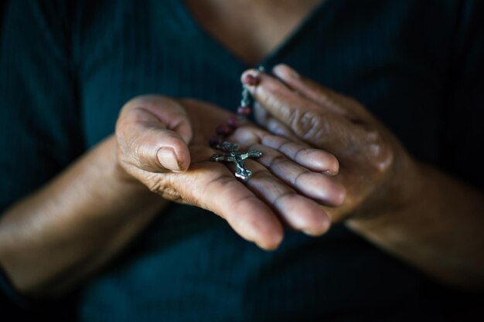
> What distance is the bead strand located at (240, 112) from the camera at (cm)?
40.0
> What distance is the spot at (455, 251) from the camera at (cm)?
44.3
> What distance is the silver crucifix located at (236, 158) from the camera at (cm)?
32.6
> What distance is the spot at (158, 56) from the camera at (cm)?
41.9
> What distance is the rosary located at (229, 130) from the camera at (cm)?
37.8
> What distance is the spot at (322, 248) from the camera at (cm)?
42.3
